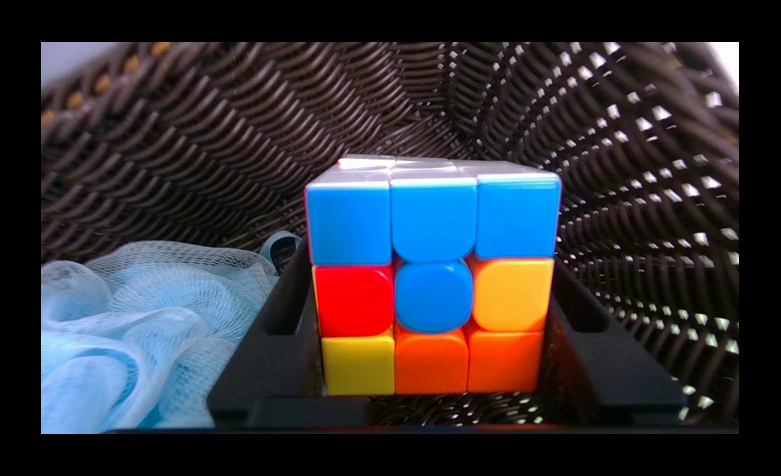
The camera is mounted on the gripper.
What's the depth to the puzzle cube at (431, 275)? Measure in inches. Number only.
3.4
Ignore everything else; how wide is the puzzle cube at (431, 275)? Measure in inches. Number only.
0.8
